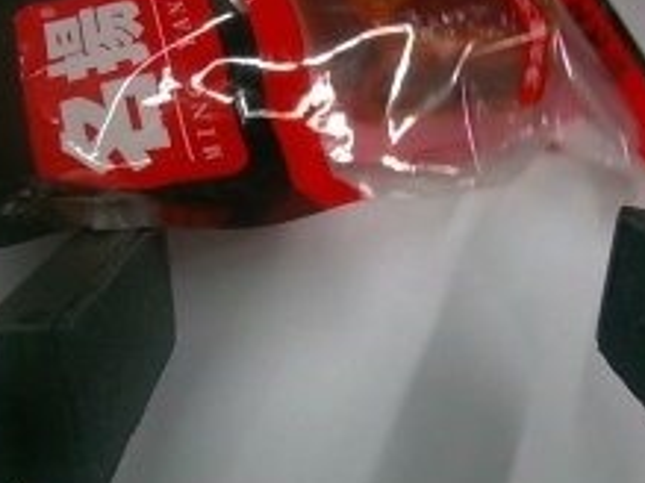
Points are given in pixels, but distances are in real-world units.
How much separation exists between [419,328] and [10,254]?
71 millimetres

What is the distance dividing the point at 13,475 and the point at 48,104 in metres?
0.058

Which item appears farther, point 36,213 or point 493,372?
point 493,372

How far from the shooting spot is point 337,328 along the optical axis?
0.116 m

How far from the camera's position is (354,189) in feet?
0.372

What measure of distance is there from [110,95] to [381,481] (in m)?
0.076

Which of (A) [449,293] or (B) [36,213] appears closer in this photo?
(B) [36,213]

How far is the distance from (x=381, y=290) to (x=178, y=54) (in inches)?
2.20

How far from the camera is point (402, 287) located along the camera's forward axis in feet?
0.410

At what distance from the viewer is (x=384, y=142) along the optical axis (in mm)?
116

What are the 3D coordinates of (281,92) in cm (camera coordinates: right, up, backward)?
(-0.7, 2.5, -10.9)

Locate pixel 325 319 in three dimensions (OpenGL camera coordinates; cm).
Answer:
(0.1, -1.4, -11.7)

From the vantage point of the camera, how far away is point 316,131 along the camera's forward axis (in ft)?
0.362

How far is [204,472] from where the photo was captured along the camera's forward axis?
98 mm

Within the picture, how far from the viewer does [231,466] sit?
99mm

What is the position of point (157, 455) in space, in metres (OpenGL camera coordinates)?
(-0.025, -0.033, -0.098)

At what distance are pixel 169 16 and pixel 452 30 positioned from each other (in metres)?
0.053

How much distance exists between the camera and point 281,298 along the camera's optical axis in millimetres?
117

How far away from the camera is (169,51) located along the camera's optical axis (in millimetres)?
106

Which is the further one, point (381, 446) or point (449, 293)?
point (449, 293)
